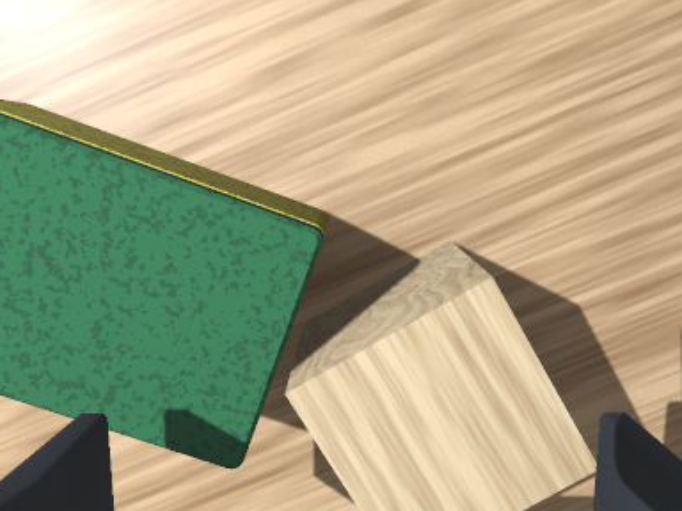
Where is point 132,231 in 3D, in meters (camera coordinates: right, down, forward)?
(-0.041, -0.005, 0.114)

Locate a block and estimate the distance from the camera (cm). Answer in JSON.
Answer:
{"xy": [434, 407], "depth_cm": 11.3}

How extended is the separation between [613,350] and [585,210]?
4.2 cm

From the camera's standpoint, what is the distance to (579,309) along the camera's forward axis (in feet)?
0.515

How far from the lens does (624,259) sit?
0.154 meters

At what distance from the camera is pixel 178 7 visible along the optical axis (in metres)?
0.145

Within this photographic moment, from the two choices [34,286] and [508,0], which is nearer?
[34,286]

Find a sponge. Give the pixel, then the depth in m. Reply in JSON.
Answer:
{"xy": [98, 274], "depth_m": 0.116}

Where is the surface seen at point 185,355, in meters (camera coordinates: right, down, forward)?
(-0.032, 0.021, 0.119)

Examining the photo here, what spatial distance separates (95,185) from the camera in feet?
0.369

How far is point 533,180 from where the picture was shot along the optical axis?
0.151 m

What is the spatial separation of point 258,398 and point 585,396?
3.85 inches

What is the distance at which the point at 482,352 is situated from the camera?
0.363 feet

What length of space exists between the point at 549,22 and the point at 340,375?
0.106 meters

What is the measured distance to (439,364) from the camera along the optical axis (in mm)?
111

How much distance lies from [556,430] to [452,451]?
0.071 ft

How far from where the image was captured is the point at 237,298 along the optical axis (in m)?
0.116
